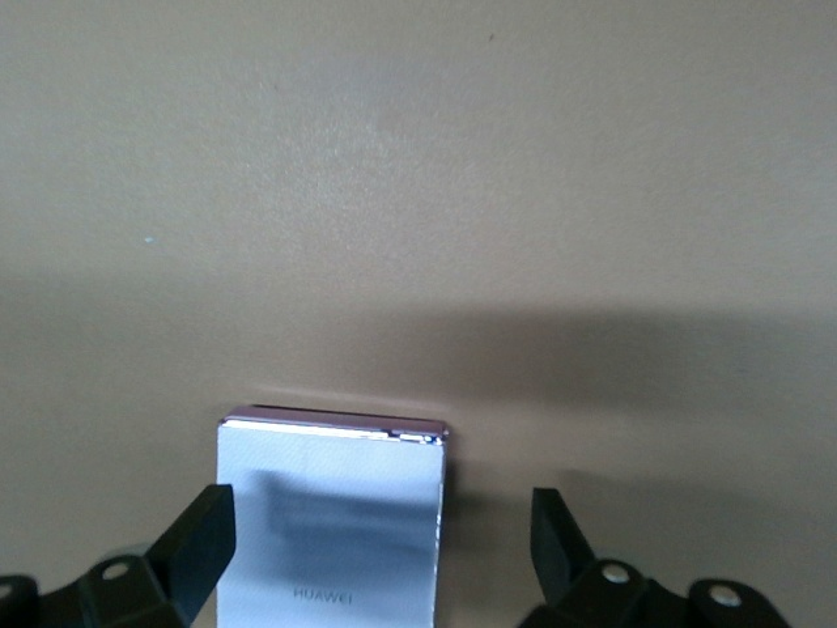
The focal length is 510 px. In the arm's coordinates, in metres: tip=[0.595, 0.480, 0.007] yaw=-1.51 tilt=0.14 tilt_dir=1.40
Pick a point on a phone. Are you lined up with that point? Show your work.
Phone: pixel (334, 517)
Where the gripper would land: (388, 500)
Offset right in the image ≈ -0.017 m
Offset up in the image ≈ -0.004 m
Image right, in the arm's axes = (cos(yaw), sin(yaw)) = (cos(-1.51), sin(-1.51)) = (0.061, -0.998)
Image up, in the arm's axes = (-sin(yaw), cos(yaw)) = (0.998, 0.061)
Move = offset right * image right + offset up * image up = -0.017 * (0.061, -0.998) + (-0.004) * (0.998, 0.061) = (-0.005, 0.017) m
New position = tip + move = (0.595, 0.480) + (-0.005, 0.017) = (0.590, 0.497) m
Distance to move = sqrt((-0.005)^2 + 0.017^2) = 0.018 m
Lined up (within 0.02 m)? 0.018 < 0.02, so yes
